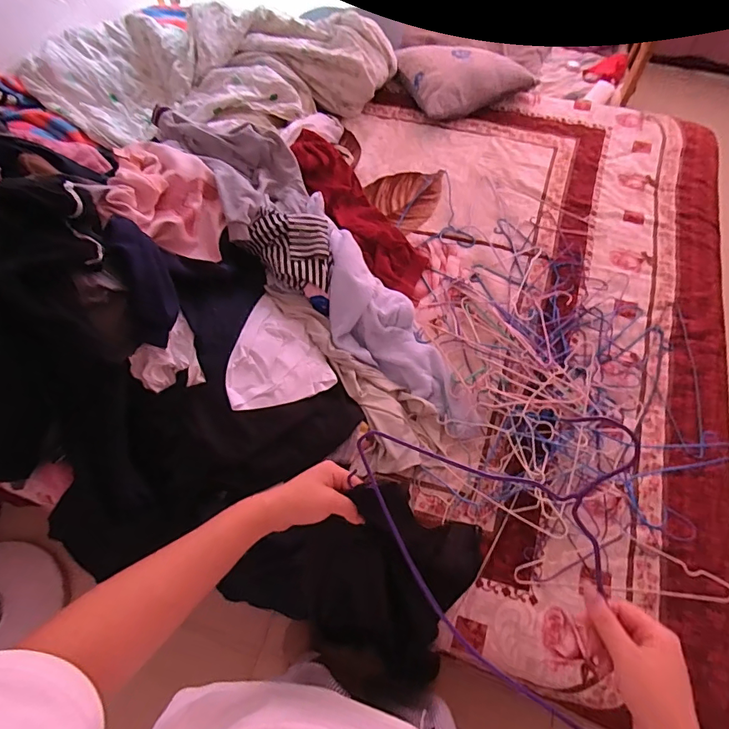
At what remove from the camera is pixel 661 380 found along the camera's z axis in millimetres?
1068

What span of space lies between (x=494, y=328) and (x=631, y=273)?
0.449m

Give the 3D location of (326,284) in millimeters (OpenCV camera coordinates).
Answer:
(-91, -193, 1074)

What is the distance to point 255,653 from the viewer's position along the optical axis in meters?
1.212

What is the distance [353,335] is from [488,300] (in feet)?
1.274

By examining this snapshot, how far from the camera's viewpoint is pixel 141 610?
1.149ft

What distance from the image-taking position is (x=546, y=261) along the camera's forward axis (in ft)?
4.069

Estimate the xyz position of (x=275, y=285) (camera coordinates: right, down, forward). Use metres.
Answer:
(-0.223, -0.198, 1.116)

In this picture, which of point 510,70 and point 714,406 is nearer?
point 714,406

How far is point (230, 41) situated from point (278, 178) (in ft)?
1.784

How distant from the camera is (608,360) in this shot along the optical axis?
1079 mm

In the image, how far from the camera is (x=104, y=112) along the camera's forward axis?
4.703 ft

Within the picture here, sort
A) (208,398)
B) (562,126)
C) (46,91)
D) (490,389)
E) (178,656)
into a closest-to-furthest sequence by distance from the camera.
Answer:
(208,398), (490,389), (178,656), (46,91), (562,126)

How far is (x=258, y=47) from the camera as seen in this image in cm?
144.0

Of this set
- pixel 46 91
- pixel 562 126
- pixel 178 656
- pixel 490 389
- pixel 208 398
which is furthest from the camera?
pixel 562 126

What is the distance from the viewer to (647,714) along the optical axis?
1.141 ft

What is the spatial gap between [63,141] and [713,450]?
75.18 inches

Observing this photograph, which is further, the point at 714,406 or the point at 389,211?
the point at 389,211

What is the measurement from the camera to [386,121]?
1.555 metres

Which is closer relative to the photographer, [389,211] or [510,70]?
[389,211]

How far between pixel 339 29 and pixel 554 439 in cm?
148.8

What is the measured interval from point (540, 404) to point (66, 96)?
1634 millimetres

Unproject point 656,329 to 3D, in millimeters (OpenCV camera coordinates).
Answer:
(762, -91, 1140)
